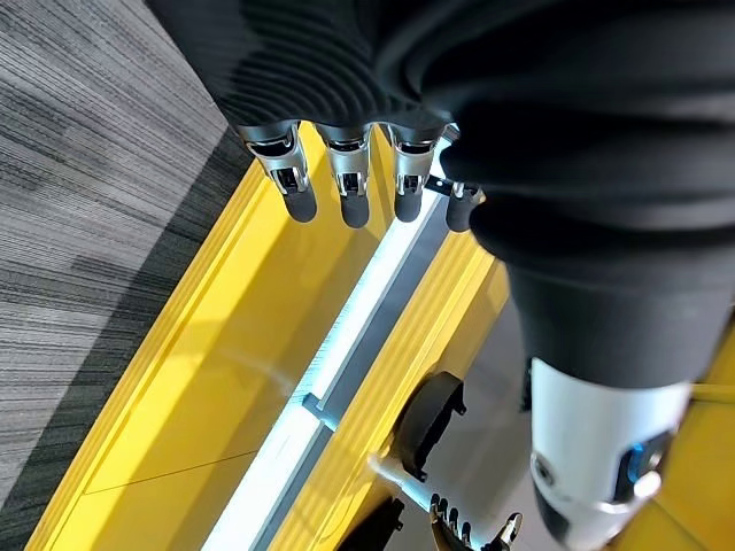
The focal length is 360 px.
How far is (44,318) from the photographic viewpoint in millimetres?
441

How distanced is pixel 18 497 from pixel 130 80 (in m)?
0.574

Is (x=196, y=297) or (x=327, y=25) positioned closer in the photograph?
(x=327, y=25)

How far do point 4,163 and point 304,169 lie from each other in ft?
1.367

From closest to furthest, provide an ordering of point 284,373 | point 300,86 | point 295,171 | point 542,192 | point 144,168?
1. point 542,192
2. point 300,86
3. point 295,171
4. point 144,168
5. point 284,373

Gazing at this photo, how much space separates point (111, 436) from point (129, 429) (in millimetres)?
19

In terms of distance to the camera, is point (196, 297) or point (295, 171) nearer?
point (295, 171)

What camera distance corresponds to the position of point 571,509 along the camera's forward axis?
72 mm

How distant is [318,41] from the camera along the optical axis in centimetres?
6.7

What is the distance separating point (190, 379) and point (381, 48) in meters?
0.536

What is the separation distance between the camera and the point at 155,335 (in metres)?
0.455

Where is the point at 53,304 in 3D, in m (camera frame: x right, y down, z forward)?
(-0.397, 0.011, 0.444)

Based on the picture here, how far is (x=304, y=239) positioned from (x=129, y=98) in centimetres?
28.0

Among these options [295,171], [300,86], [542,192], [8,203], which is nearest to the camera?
[542,192]

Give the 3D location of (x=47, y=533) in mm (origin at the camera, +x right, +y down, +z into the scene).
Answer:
(-382, 277, 414)

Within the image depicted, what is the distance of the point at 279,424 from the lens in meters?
0.766

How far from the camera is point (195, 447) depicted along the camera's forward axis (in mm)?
567

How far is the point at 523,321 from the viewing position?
0.219ft

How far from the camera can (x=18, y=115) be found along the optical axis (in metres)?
0.363

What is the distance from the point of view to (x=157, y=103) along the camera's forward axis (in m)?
0.462

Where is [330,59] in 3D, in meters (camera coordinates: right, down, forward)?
(-0.009, -0.047, 0.071)

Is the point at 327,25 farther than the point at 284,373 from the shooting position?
No

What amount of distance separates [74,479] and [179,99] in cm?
49.4
